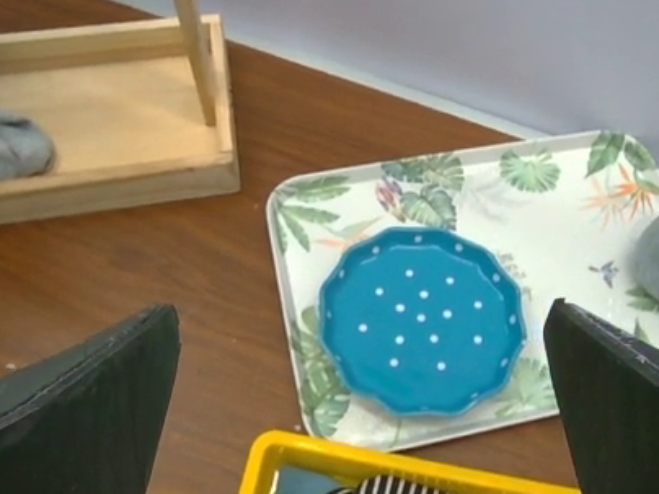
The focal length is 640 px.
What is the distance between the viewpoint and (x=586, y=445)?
12.0 centimetres

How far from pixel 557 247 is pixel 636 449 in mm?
609

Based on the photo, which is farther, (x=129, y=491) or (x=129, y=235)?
(x=129, y=235)

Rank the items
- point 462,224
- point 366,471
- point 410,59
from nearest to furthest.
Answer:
point 366,471 < point 462,224 < point 410,59

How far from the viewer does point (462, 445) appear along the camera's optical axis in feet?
1.876

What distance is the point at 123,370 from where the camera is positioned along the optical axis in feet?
0.386

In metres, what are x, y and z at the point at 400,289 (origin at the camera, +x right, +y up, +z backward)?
(0.071, -0.042, -0.635)

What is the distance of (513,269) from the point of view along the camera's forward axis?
65.9cm

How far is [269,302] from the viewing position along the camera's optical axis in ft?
2.130

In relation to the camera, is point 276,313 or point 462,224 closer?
point 276,313

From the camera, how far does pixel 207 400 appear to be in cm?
59.9

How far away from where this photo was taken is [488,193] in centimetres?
70.9

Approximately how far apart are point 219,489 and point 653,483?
0.518m

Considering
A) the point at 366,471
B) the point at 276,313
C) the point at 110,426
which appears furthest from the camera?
the point at 276,313

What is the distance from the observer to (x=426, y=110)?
2.556 feet

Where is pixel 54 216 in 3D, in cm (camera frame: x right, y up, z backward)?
(-29.3, 3.3, -70.1)

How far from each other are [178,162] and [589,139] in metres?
0.470

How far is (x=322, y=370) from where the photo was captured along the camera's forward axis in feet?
1.985

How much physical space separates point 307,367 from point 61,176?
0.318 meters

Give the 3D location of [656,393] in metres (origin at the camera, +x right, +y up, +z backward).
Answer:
(0.048, -0.021, -0.091)

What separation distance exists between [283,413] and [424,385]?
132 millimetres

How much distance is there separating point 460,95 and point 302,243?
0.299m
